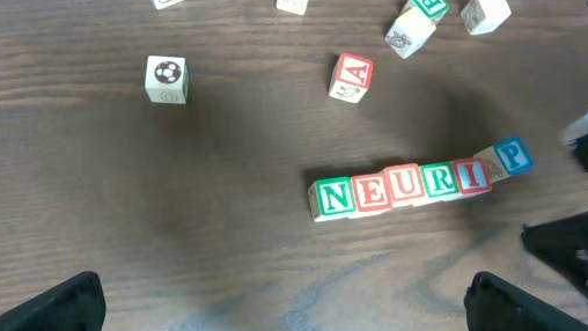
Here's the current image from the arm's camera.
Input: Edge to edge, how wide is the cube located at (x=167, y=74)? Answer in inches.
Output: 1.3
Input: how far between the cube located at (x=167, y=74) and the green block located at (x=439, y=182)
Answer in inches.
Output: 9.5
